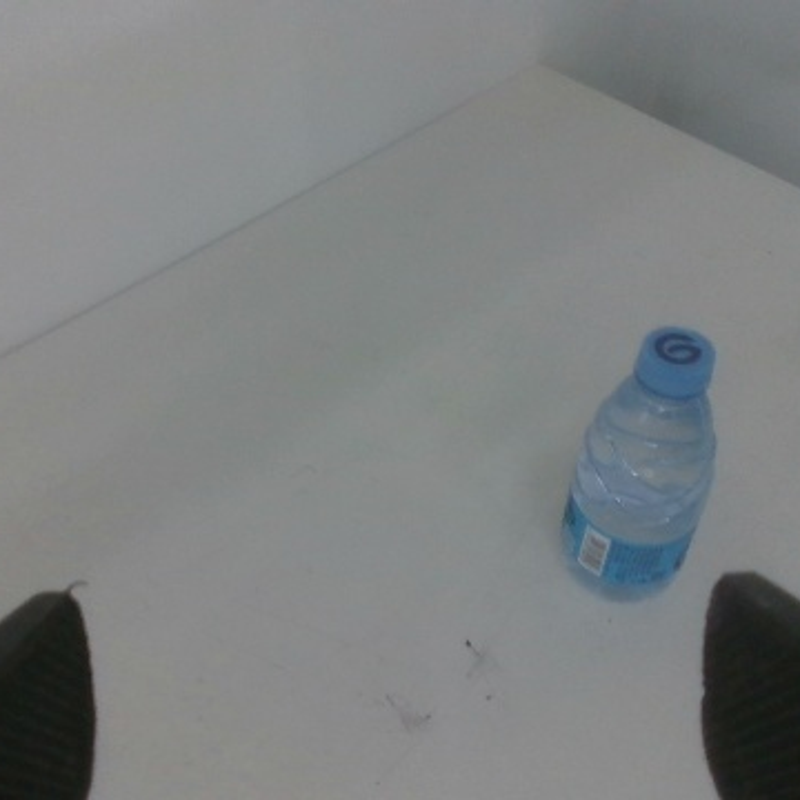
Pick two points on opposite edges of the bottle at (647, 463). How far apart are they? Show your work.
Actual size ≈ 5.8 cm
Opposite edges: (584, 446), (711, 480)
Size in pixels = sqrt((711 - 584)^2 + (480 - 446)^2) = 131 px
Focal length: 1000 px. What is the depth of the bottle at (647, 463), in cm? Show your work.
Distance = focal length * actual size / size in pixels = 1000 * 5.8 / 131 = 44.3 cm
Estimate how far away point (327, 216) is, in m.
0.773
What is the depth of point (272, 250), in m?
0.748
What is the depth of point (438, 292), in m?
0.712
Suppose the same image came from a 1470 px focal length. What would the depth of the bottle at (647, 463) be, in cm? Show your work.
Distance = focal length * actual size / size in pixels = 1470 * 5.8 / 131 = 65.1 cm
